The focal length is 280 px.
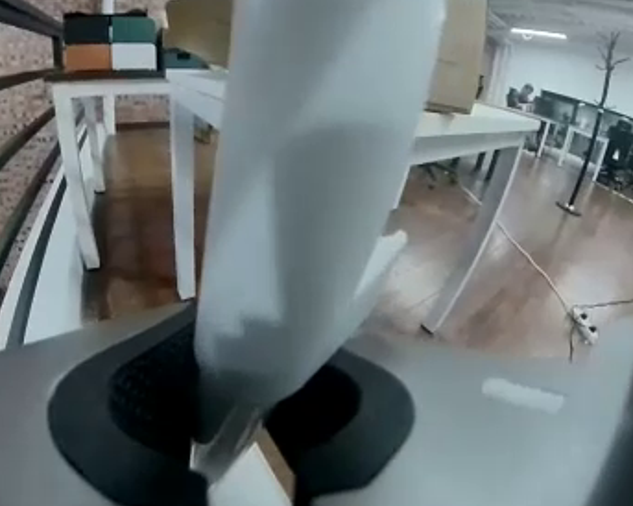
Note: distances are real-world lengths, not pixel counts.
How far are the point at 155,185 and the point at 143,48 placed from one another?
115.1 centimetres

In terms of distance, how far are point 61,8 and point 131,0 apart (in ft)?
2.499

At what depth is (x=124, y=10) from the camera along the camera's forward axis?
5.349ft

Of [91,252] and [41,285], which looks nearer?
[41,285]

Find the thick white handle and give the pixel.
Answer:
(320, 74)

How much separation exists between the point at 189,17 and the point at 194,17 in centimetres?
1.3

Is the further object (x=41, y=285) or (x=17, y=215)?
(x=41, y=285)

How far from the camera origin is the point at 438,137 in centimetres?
27.8

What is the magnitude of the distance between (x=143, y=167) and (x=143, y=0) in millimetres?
1984

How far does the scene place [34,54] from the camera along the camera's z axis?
1290mm

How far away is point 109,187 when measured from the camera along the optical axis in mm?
1400

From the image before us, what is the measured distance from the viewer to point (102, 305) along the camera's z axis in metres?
0.836

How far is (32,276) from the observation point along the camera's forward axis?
547 mm

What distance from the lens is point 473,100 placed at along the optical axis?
258 millimetres

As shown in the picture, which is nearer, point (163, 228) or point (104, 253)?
point (104, 253)

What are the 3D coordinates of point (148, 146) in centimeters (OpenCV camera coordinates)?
(-149.1, -92.5, 206.7)

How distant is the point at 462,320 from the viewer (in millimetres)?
1413

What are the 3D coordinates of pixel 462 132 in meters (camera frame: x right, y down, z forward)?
(0.172, -0.124, 0.301)
